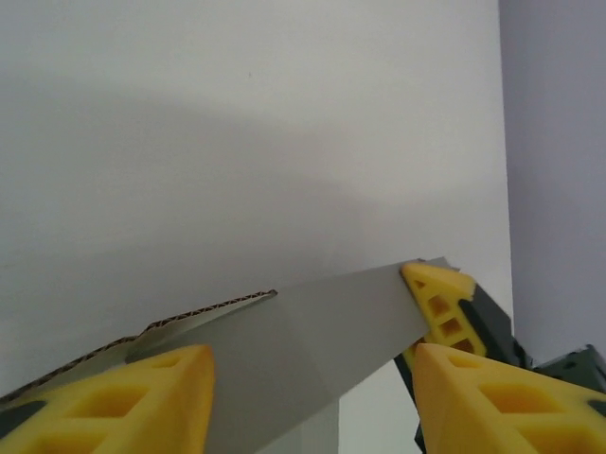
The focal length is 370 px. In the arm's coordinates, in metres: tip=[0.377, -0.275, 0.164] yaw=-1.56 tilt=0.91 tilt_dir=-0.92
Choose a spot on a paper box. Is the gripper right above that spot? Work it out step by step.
Paper box: at (322, 340)
Where the gripper would land: (253, 346)
Offset right in the picture ≈ 0.028 m
Offset up in the picture ≈ -0.003 m
Picture right, in the arm's axes = (cos(yaw), sin(yaw)) = (cos(-1.56), sin(-1.56)) = (0.011, -1.000)
Picture up, in the arm's axes = (-sin(yaw), cos(yaw)) = (1.000, 0.011)
Move = offset right × picture right + offset up × picture up = 0.028 × (0.011, -1.000) + (-0.003) × (1.000, 0.011) = (-0.003, -0.028) m
Goal = tip + move = (0.377, -0.275) + (-0.003, -0.028) = (0.374, -0.303) m
Length of the move = √((-0.003)² + (-0.028)²) = 0.028 m
Lined up (within 0.02 m)? 0.028 ≥ 0.02, so no
